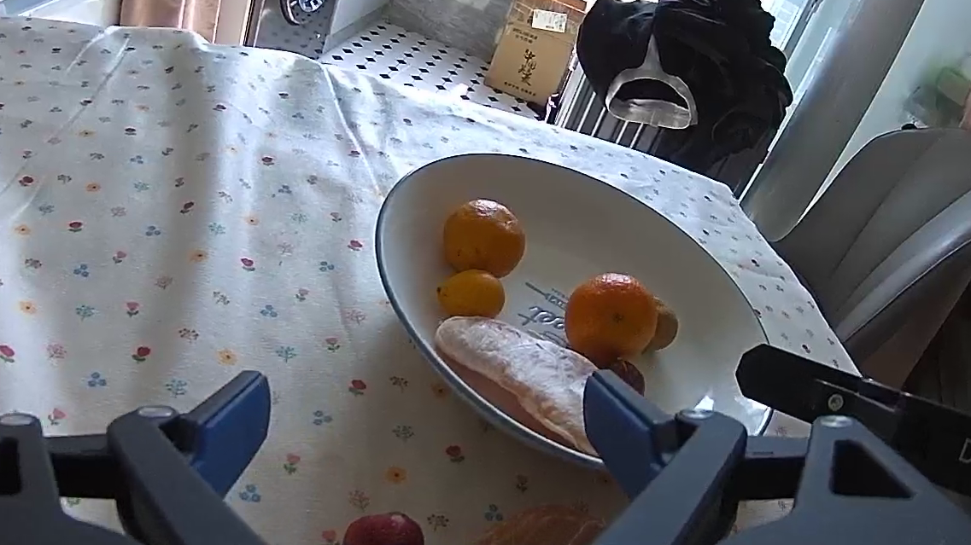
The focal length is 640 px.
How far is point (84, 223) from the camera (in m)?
0.27
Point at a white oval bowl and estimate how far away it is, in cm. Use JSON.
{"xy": [593, 230], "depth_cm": 35.8}
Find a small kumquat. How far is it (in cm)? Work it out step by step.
Position in the image: (471, 293)
Opposite edges: (436, 293), (505, 293)
Apparent span = 505 - 436 = 69 px
Real span ≈ 3.0 cm
Depth = focal length * real span / apparent span = 640 * 3.0 / 69 = 27.8 cm
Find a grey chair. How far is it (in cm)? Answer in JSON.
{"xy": [924, 217], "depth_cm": 87.2}
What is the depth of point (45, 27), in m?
0.40
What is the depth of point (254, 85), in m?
0.41
